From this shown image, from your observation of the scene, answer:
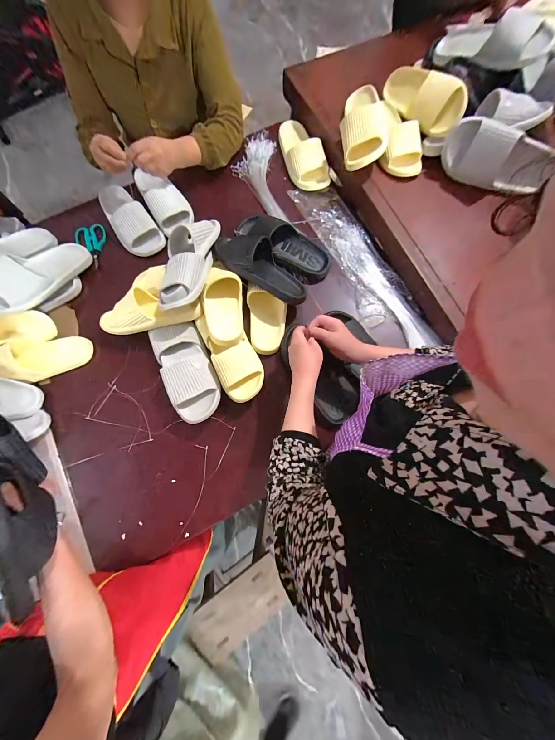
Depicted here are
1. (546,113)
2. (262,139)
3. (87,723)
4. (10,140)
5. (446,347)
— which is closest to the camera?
(87,723)

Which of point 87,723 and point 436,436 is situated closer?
point 436,436

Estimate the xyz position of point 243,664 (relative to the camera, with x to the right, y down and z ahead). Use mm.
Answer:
(-159, 1366, 1177)

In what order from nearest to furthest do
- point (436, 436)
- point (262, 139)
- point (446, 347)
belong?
point (436, 436), point (446, 347), point (262, 139)

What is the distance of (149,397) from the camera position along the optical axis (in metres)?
0.630

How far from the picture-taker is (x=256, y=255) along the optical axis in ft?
2.072

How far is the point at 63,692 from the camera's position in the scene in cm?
30.1

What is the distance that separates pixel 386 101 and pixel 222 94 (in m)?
0.428

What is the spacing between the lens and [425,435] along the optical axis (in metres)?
0.182

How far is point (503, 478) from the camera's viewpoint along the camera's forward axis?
0.134m

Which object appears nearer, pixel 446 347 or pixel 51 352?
pixel 446 347

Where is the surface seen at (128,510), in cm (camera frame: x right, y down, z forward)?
(-34.2, 32.1, 58.1)

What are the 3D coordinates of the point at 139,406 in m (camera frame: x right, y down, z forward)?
(-0.342, 0.091, 0.630)

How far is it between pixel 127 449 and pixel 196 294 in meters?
0.402

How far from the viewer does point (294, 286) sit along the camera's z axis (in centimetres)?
64.1

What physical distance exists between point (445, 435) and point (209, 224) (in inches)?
26.81

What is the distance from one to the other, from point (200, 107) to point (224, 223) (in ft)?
0.909

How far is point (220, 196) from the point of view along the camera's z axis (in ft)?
2.603

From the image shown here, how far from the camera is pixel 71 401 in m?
0.640

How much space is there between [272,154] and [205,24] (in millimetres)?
299

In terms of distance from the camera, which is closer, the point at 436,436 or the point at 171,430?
the point at 436,436

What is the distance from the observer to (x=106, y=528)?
56.7 centimetres

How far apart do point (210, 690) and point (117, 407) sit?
2.783 ft
